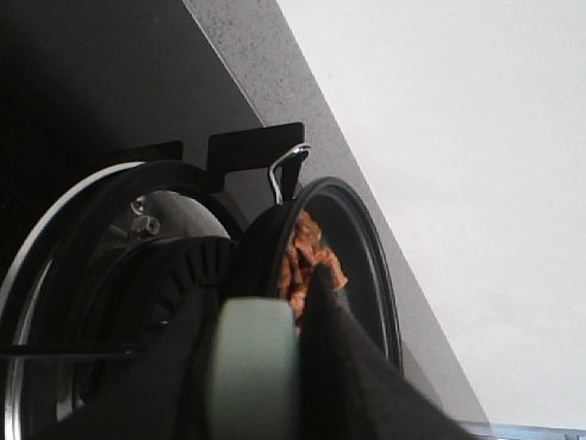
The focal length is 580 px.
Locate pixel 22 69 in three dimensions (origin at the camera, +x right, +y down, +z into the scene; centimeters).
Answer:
(-9.6, -5.3, 20.2)

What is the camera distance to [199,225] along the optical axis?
275 mm

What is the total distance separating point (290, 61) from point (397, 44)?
0.255 ft

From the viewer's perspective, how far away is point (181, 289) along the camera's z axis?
0.732 feet

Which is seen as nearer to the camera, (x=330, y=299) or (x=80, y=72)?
(x=330, y=299)

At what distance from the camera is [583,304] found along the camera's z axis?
70.5 centimetres

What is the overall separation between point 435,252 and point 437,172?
5.98 inches

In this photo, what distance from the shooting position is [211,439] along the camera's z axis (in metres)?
0.093

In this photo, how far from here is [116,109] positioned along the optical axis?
245 mm

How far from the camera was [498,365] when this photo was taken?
926 mm

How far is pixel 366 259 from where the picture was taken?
288mm

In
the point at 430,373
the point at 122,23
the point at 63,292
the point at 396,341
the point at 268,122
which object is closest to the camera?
the point at 63,292

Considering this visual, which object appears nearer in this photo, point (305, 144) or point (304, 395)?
point (304, 395)

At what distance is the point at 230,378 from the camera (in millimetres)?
95

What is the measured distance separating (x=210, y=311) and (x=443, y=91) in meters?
0.382

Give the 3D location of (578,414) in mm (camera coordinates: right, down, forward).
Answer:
(490, 334, 1046)

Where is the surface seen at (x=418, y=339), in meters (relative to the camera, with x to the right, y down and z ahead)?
(0.151, 0.144, 0.719)

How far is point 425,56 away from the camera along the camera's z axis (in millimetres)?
426

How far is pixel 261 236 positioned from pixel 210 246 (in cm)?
5.2

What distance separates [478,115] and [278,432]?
16.54 inches

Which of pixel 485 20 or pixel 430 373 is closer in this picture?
pixel 485 20

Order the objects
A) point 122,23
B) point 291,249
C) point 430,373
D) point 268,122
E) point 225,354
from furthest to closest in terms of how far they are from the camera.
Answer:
point 430,373 → point 268,122 → point 122,23 → point 291,249 → point 225,354

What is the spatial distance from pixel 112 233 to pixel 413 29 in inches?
10.90
